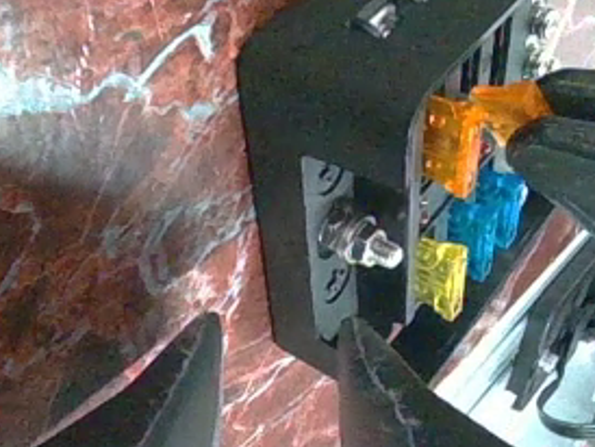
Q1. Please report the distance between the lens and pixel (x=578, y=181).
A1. I'd say 14.4 centimeters.

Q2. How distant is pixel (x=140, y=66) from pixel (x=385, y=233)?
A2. 5.9 centimeters or so.

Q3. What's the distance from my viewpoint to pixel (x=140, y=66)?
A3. Close to 11.8 centimeters.

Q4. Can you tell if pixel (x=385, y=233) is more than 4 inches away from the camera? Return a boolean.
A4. true

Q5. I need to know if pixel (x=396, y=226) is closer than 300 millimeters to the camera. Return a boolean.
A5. true

